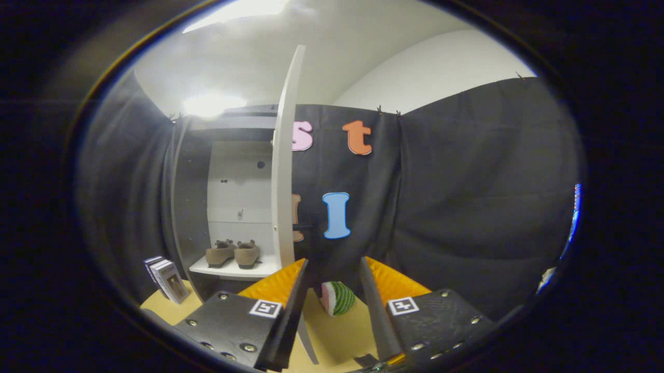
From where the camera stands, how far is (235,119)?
0.464 m

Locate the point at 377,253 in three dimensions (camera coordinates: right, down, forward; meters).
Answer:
(0.273, 0.460, 1.042)

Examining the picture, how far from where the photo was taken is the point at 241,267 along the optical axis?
0.446 m

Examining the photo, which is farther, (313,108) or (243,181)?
(313,108)

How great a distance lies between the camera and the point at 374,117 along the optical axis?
108.6cm

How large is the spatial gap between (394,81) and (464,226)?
145.6 centimetres

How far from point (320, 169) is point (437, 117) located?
2.705ft

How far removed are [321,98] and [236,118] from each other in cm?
234.2

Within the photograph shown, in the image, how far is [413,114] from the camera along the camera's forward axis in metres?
0.987

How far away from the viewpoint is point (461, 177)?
0.686 metres

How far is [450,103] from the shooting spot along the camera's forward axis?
0.708 meters

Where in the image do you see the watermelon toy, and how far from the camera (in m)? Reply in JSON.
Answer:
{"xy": [337, 298], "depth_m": 0.555}

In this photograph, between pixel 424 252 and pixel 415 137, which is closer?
pixel 424 252

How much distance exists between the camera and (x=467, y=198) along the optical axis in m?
0.651

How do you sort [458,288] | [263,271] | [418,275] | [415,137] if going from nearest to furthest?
[263,271] → [458,288] → [418,275] → [415,137]

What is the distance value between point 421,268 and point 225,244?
1.005 metres

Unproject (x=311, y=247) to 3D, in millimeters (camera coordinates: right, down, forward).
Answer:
(-148, 374, 969)

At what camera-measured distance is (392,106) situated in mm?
1208
